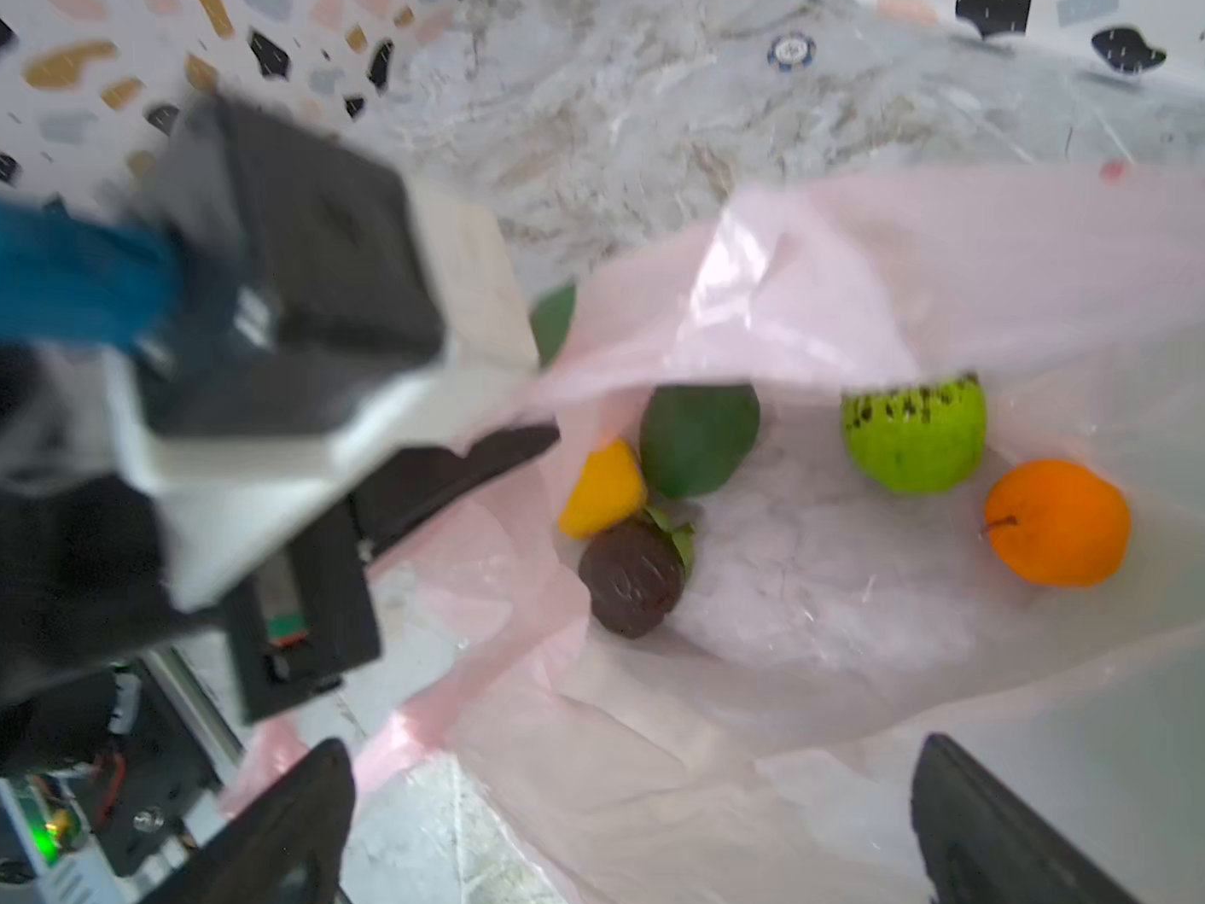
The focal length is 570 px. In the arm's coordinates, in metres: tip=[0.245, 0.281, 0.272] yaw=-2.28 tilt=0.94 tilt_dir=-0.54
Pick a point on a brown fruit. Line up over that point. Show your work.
Brown fruit: pixel (631, 579)
Going straight down, the gripper lands at: (731, 743)
Error right in the image ≈ -0.043 m
Error up in the image ≈ 0.075 m
Image right, in the arm's axes = (cos(yaw), sin(yaw)) = (cos(-2.28), sin(-2.28)) = (-0.651, -0.759)
Image up, in the arm's axes = (-sin(yaw), cos(yaw)) = (0.759, -0.651)
Move = error right × image right + error up × image up = -0.043 × (-0.651, -0.759) + 0.075 × (0.759, -0.651) = (0.085, -0.016) m
Goal = tip + move = (0.245, 0.281) + (0.085, -0.016) = (0.330, 0.265) m
Distance to move = √(0.085² + (-0.016)²) = 0.086 m
Lined up already (within 0.02 m)? 0.086 ≥ 0.02, so no
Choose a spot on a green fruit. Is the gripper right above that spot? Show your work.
Green fruit: pixel (915, 434)
Going straight down, the gripper lands at: (731, 743)
Error right in the image ≈ 0.107 m
Error up in the image ≈ 0.133 m
Image right, in the arm's axes = (cos(yaw), sin(yaw)) = (cos(-2.28), sin(-2.28)) = (-0.651, -0.759)
Image up, in the arm's axes = (-sin(yaw), cos(yaw)) = (0.759, -0.651)
Move = error right × image right + error up × image up = 0.107 × (-0.651, -0.759) + 0.133 × (0.759, -0.651) = (0.031, -0.168) m
Goal = tip + move = (0.245, 0.281) + (0.031, -0.168) = (0.276, 0.113) m
Distance to move = √(0.031² + (-0.168)²) = 0.171 m
Lined up (within 0.02 m)? 0.171 ≥ 0.02, so no
